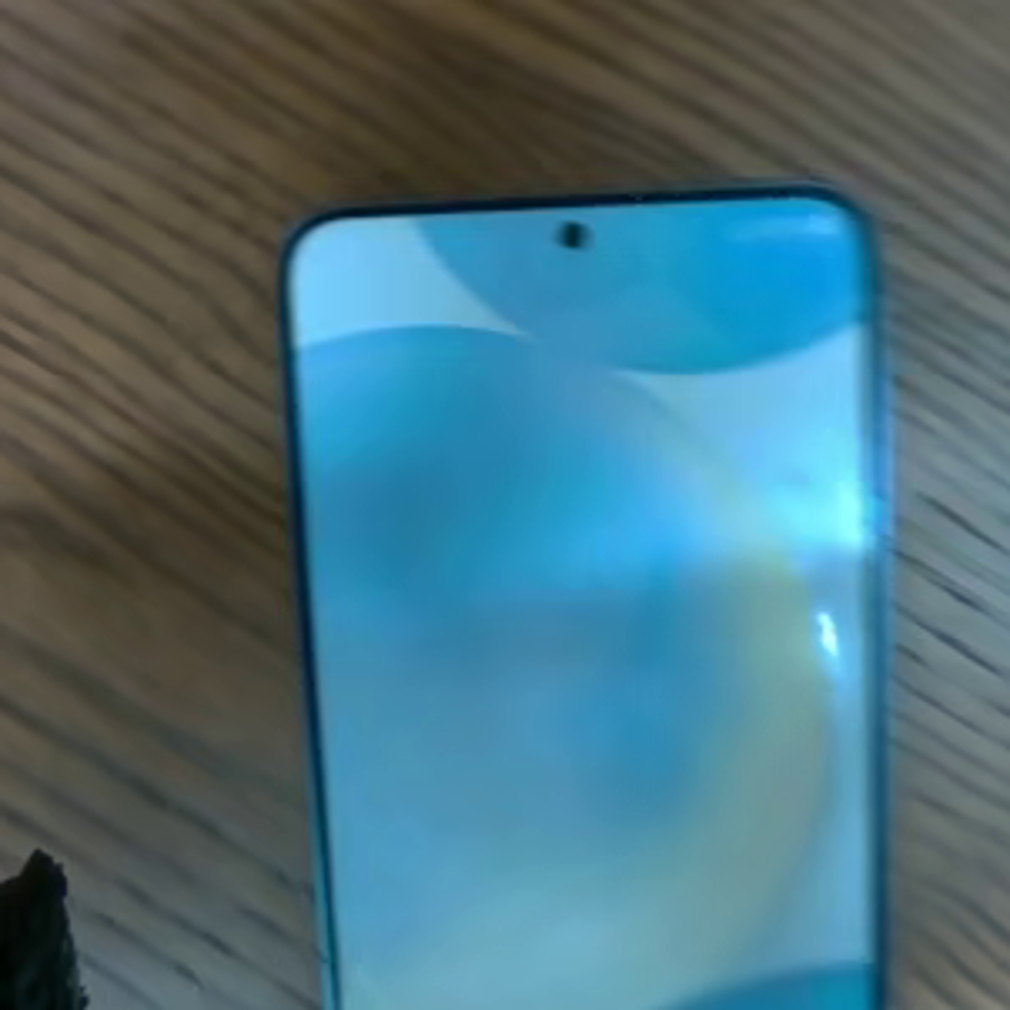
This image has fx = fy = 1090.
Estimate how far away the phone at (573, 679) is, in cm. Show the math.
Real size ≈ 7.4 cm
Endpoints: (309, 692), (883, 665)
Apparent size = sqrt((883 - 309)^2 + (692 - 665)^2) = 575 px
Distance = focal length * real size / apparent size = 1090 * 7.4 / 575 = 14.0 cm
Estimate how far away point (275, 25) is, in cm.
14.3
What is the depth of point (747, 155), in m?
0.14
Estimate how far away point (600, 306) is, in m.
0.13
